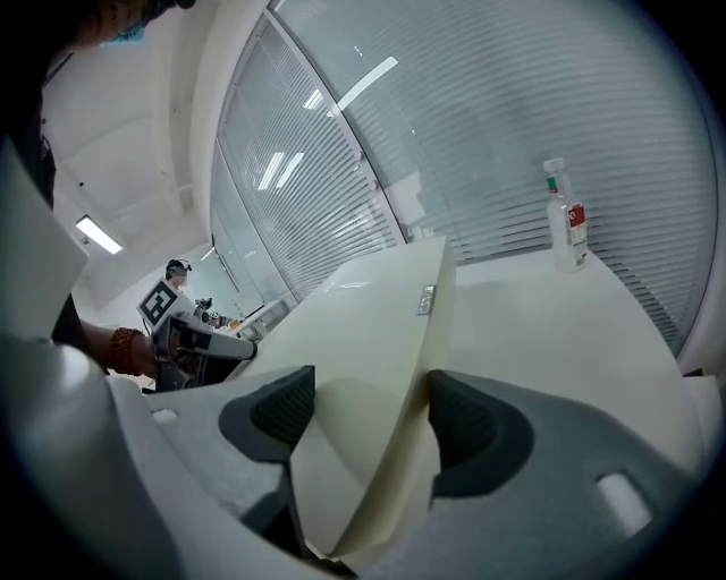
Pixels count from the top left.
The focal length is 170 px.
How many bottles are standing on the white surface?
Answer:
One bottle.
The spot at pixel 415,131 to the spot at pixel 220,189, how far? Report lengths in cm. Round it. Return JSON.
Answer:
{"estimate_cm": 196}
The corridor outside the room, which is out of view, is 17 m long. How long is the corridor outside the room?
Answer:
17 m
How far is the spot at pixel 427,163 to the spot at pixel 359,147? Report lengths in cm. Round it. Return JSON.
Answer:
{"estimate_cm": 22}
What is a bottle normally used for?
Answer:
It is used for holding and pouring liquids.
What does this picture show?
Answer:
A gripper holds a smooth cream-coloured object over a white surface, with a clear bottle and glass panels with blinds behind it and people off to the left.
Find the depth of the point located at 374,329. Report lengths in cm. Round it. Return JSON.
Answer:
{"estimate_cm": 12}
